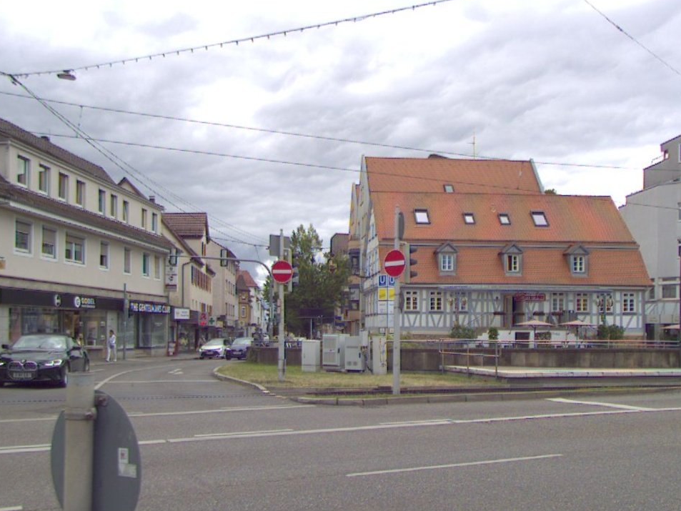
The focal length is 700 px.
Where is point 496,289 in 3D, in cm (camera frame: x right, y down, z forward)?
(1047, 221, 4740)

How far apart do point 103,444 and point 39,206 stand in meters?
26.2

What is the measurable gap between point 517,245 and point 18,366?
36.8 m

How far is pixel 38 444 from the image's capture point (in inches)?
329

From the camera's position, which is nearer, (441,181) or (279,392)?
(279,392)

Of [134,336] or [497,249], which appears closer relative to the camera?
[134,336]

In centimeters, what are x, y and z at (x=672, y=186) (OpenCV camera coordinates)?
(2706, -533, 5850)

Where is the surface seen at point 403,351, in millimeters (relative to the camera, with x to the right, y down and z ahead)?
(2212, 3239, 24523)

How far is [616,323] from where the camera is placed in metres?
45.3

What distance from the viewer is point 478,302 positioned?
47242 millimetres

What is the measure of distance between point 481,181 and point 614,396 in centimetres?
5191

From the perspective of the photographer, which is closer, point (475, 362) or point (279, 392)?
point (279, 392)

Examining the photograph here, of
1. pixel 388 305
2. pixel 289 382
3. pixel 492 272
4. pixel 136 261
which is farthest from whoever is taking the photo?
pixel 492 272

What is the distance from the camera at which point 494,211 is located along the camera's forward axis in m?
51.8

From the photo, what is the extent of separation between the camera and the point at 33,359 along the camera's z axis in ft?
57.4

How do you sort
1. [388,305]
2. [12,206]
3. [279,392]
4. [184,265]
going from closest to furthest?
1. [279,392]
2. [12,206]
3. [388,305]
4. [184,265]

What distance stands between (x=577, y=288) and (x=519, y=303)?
4082mm

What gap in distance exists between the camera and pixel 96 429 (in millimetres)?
9580

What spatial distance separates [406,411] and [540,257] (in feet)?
127

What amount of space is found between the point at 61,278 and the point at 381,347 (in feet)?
62.0

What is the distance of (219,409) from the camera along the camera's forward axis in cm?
1211

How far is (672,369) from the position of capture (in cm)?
2366

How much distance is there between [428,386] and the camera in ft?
58.9
